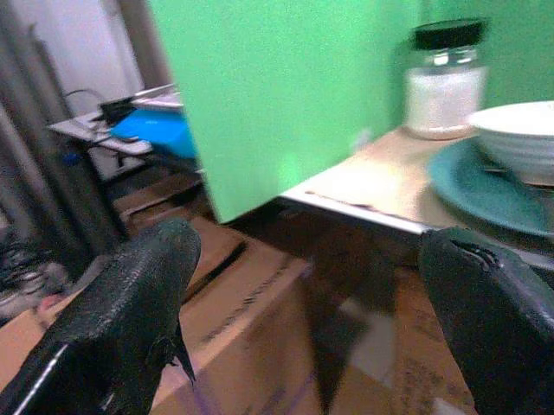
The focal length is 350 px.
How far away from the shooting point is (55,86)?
3.585 ft

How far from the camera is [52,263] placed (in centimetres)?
87.2

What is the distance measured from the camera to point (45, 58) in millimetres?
1060

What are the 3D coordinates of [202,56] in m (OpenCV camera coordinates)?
(-0.076, -0.149, 0.345)

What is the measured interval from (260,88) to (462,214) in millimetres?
250

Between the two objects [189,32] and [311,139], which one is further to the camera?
[311,139]

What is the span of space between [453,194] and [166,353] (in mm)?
326

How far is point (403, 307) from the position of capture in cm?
62.5

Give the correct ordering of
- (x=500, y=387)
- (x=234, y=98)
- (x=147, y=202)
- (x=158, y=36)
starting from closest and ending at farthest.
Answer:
(x=500, y=387)
(x=158, y=36)
(x=234, y=98)
(x=147, y=202)

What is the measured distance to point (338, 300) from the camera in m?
1.069

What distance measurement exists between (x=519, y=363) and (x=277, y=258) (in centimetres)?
55.5

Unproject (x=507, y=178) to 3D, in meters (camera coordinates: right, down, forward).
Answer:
(0.238, -0.032, 0.370)

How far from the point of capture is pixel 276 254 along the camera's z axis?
0.621m

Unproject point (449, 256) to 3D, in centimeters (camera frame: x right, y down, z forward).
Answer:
(4.0, 1.1, 8.4)

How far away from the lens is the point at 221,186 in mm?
401

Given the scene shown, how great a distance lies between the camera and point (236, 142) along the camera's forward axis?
396 mm

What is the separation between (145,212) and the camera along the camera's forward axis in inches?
41.61

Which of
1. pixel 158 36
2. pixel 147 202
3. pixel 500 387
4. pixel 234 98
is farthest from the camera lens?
pixel 147 202

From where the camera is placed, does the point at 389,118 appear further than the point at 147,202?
No

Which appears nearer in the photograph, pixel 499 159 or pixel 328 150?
pixel 499 159

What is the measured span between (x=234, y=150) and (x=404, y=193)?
200 millimetres

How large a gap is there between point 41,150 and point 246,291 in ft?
3.012

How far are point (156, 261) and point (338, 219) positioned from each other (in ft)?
1.144
